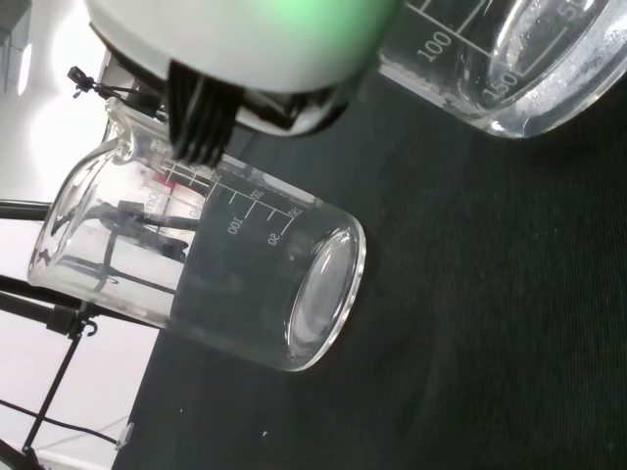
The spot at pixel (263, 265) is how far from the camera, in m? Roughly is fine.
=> around 0.21m
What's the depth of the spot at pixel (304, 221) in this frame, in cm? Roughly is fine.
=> around 21cm
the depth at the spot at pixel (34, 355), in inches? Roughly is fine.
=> around 111in
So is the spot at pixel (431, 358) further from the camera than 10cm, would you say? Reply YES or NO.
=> YES
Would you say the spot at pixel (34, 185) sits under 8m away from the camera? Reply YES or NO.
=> YES
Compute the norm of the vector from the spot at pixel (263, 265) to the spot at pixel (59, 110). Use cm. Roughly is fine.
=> around 493cm
